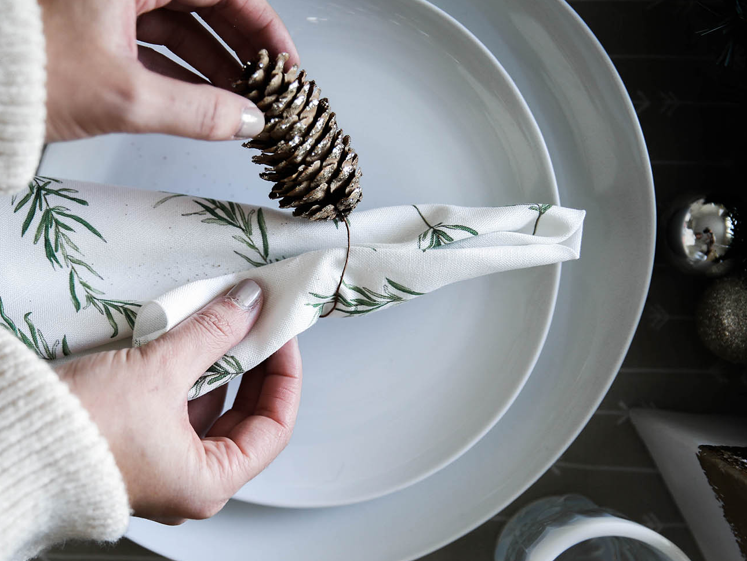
What's the overall length of the glittered pine cone at pixel column 299, row 141? -> 76 mm
Planning a pinch grasp on the glittered pine cone at pixel column 299, row 141: how wide is it? -> 37 mm
gripper aperture needed for the silver mercury glass ornament? -> 39 mm
Figure out whether the glittered pine cone at pixel column 299, row 141 or the silver mercury glass ornament is nearer the camera. -> The glittered pine cone
